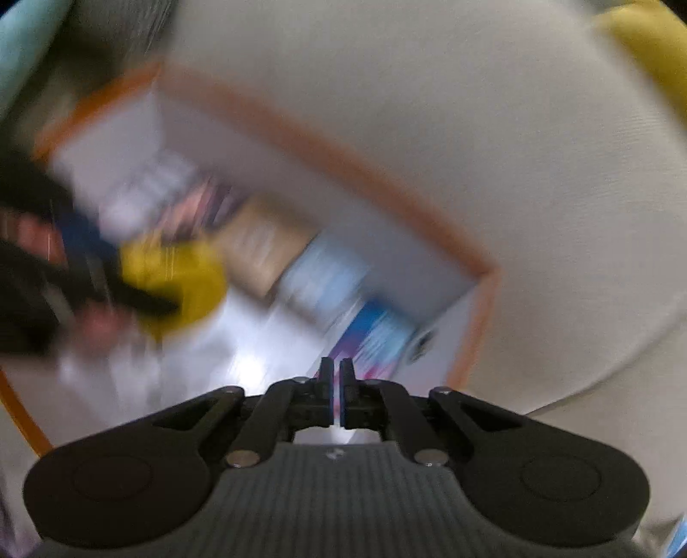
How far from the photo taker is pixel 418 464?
0.057 meters

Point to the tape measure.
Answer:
(171, 279)

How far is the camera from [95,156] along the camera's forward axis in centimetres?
18.9

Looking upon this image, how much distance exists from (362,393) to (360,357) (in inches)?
5.08

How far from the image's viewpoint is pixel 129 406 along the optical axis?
0.572ft

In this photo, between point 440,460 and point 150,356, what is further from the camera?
point 150,356

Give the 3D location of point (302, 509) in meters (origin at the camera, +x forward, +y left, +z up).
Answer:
(0.044, 0.008, -0.036)

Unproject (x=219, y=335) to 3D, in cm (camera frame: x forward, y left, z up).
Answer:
(21.2, 9.1, -2.9)

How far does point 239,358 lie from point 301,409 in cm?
13.9

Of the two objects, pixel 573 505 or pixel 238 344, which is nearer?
pixel 573 505

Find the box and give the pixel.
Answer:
(343, 150)

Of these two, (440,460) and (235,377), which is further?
(235,377)

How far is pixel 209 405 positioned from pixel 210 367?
0.134 metres

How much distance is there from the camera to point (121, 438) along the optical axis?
0.181 ft

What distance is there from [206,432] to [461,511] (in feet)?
0.188

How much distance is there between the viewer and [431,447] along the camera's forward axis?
6.2cm

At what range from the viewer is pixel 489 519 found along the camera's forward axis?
4.0 cm

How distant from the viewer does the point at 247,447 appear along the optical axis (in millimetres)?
61

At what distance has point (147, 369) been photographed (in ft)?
0.617
